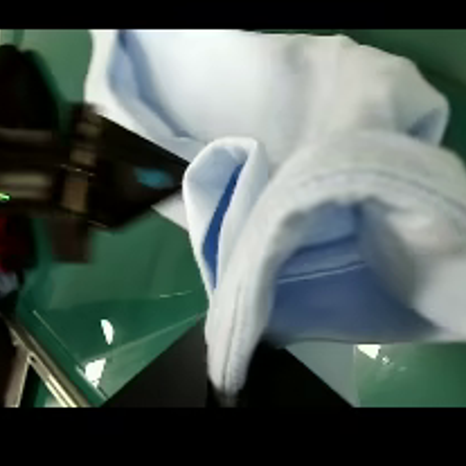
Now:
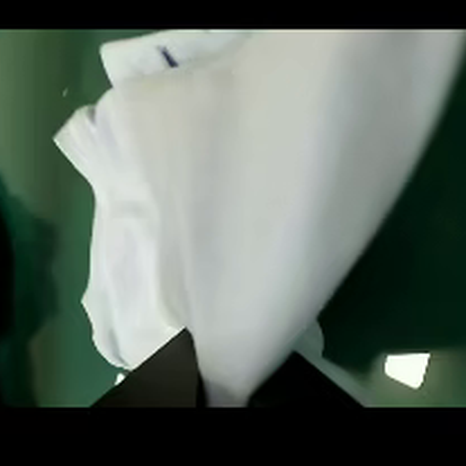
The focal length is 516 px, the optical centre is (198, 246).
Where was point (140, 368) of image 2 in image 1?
on the gripper
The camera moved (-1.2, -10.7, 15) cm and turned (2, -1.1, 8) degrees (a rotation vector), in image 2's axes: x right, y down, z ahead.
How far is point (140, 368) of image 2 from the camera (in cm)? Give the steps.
Match in image 1: it moves with the camera, so can't triangulate
Estimated depth ≈ 14.6 cm
